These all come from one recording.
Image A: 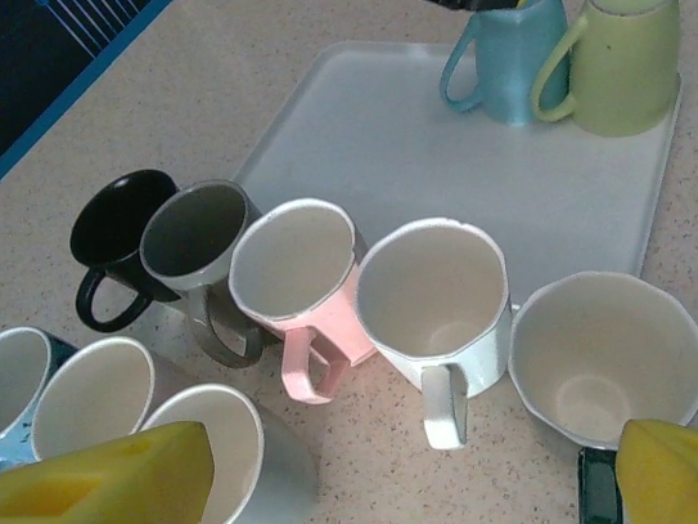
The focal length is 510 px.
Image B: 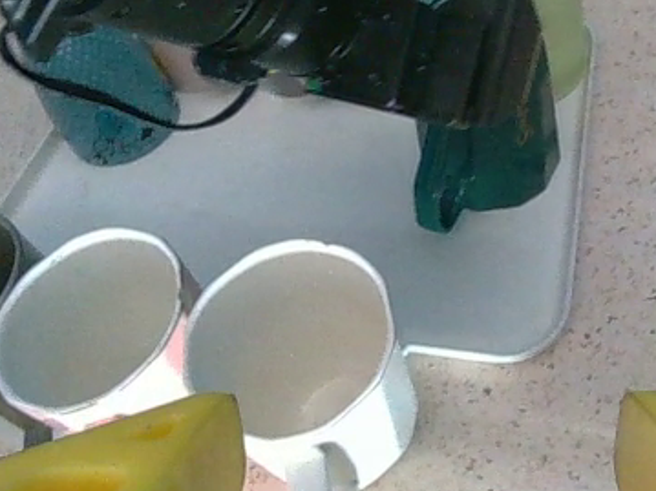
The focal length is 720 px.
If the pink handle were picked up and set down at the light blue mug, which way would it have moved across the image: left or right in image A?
right
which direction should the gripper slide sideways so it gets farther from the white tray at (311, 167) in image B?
right
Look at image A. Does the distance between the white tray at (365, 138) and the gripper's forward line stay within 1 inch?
no
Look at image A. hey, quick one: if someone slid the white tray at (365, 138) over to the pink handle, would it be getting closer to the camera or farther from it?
closer
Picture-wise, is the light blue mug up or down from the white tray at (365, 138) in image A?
up
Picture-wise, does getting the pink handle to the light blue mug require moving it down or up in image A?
up
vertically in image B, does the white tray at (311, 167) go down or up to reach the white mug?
down
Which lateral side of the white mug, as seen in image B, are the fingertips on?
right
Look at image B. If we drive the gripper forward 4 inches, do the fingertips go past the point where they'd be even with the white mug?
no
